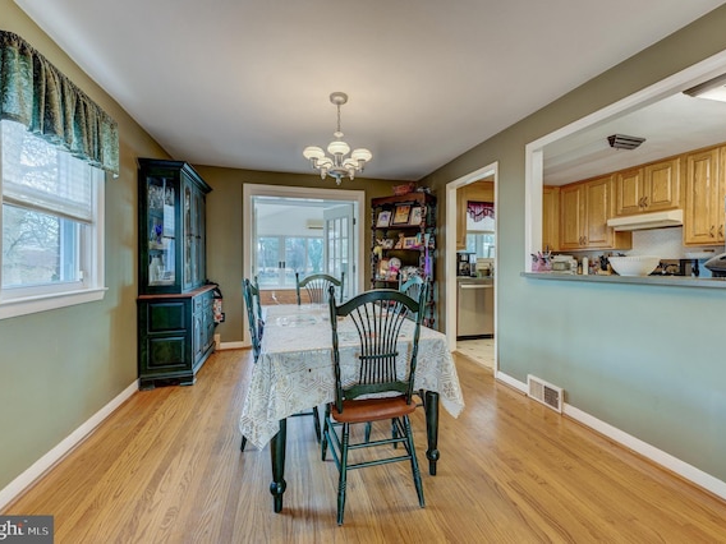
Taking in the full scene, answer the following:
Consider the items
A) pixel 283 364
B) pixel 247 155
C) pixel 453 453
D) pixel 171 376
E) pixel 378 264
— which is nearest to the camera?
pixel 283 364

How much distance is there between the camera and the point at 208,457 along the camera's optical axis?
2.03 meters

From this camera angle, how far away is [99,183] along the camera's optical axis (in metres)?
2.51

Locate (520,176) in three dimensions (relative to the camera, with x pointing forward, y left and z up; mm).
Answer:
(2970, -1442, 866)

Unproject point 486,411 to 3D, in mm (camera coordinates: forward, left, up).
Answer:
(2585, -978, -1104)

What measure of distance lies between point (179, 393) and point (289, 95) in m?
2.72

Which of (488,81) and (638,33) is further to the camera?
(488,81)

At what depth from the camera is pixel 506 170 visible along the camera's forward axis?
3.15 m

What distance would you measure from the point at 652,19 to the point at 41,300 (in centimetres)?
361

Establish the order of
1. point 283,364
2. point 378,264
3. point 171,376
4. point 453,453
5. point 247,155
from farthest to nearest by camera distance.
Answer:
1. point 378,264
2. point 247,155
3. point 171,376
4. point 453,453
5. point 283,364

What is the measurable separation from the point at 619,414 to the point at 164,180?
4.26 meters

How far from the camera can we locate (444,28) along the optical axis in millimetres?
1805

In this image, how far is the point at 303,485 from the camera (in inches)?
69.5

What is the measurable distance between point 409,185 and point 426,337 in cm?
323

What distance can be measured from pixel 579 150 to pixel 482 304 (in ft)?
7.89

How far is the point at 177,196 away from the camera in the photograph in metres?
3.41

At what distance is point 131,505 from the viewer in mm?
1635

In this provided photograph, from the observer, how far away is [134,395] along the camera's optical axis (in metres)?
3.01

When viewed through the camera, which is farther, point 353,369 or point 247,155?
point 247,155

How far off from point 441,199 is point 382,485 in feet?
11.7

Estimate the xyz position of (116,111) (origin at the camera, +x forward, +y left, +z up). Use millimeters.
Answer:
(2793, 2005, 1312)

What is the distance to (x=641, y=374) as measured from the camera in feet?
6.56

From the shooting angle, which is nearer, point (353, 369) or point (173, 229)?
point (353, 369)
